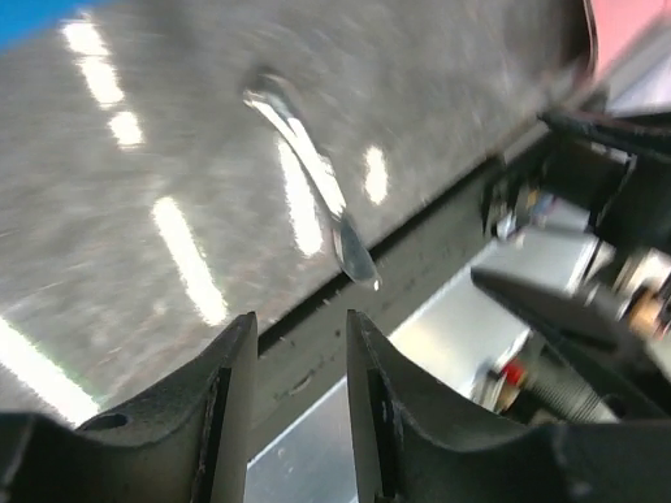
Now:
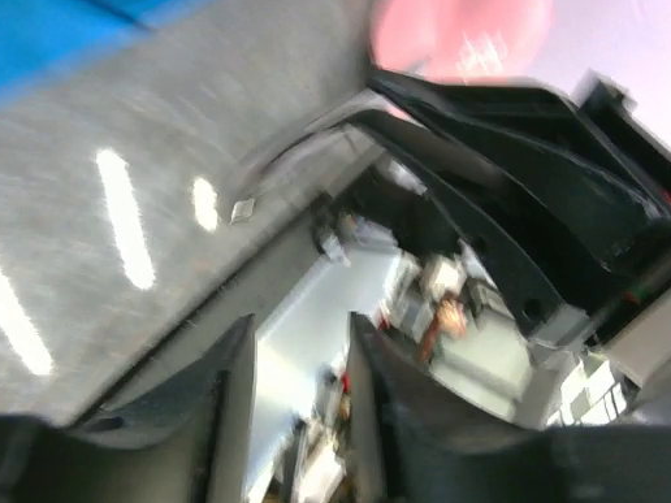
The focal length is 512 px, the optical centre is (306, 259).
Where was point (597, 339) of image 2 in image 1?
moved
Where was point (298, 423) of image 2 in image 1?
hidden
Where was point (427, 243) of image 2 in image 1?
[636, 234]
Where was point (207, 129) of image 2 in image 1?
[347, 70]
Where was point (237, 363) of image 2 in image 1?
on the gripper
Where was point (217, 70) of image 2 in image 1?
out of view
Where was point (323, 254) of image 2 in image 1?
[492, 232]
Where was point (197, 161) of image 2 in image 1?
[333, 111]
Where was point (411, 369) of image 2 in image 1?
on the gripper
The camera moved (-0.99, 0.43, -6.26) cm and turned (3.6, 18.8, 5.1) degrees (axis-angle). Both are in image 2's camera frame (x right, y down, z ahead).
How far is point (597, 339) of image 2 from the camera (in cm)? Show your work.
Match in image 1: it moved, so can't triangulate
Depth by eye ≈ 17.9 cm
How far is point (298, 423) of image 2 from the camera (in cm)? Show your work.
Match in image 1: hidden, so can't triangulate
Depth by eye ≈ 90.0 cm
